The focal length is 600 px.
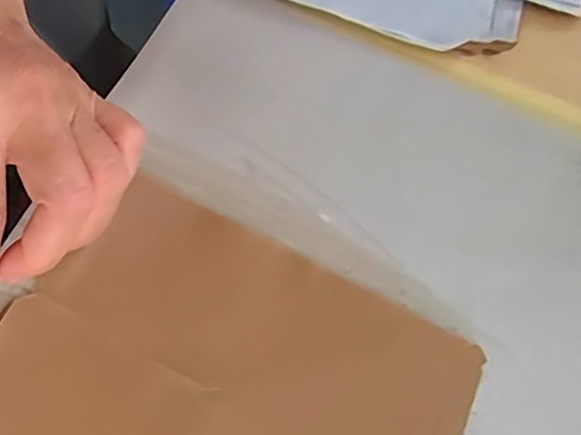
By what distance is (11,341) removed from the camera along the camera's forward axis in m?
0.24

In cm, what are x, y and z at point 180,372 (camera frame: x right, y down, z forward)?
(-4.8, 6.6, 25.3)

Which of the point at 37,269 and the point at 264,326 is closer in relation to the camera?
the point at 37,269

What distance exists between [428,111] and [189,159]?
0.12m

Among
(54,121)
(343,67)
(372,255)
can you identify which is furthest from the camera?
(343,67)

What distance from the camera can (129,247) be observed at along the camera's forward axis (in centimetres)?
26.5

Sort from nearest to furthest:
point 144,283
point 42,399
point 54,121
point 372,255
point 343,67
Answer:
point 54,121
point 42,399
point 144,283
point 372,255
point 343,67

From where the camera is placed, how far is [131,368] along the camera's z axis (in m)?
0.25

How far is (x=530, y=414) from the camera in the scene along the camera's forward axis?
28.1cm

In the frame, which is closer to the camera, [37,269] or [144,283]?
[37,269]

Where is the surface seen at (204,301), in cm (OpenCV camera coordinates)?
(-4.0, 3.7, 26.5)

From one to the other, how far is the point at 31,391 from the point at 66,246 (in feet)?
0.25

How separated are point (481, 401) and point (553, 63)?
18.4 cm

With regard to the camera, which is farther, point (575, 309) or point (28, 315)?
point (575, 309)

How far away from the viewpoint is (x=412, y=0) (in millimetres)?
342

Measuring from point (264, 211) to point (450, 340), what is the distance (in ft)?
0.32

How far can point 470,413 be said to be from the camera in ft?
0.90

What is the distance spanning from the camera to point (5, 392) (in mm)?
233

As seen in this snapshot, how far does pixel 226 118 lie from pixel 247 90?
2.2 centimetres

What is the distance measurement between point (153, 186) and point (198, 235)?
3.2 centimetres

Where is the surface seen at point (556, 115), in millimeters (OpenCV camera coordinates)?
(128, -53, 341)

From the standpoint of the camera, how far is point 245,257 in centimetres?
27.6

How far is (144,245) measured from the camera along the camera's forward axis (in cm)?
26.7
